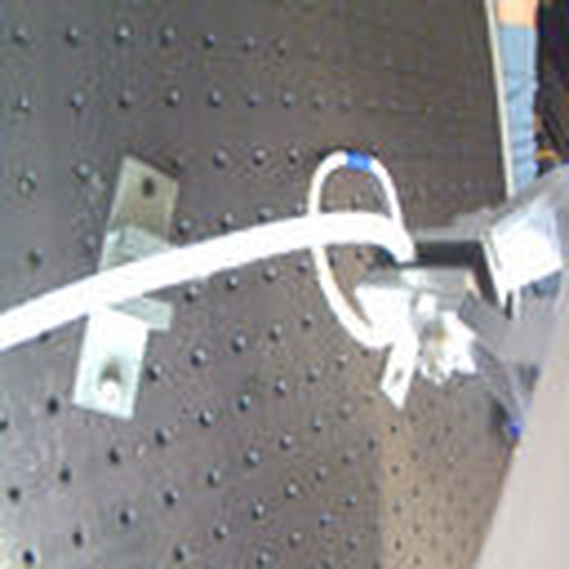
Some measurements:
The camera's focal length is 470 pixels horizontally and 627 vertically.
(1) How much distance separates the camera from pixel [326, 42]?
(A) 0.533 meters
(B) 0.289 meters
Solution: (B)
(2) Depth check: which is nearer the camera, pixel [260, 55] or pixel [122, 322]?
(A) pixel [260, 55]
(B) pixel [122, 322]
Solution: (B)
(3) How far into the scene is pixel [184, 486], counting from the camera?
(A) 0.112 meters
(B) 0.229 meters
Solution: (B)
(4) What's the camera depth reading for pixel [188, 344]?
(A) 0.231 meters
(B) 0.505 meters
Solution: (A)
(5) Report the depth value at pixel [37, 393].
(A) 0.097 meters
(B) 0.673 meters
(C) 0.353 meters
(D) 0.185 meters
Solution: (D)
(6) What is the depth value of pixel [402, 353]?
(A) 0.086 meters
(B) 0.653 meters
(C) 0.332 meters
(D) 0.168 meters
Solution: (C)
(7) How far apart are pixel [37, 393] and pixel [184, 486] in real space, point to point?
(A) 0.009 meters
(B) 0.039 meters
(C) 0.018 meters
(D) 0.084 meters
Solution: (D)
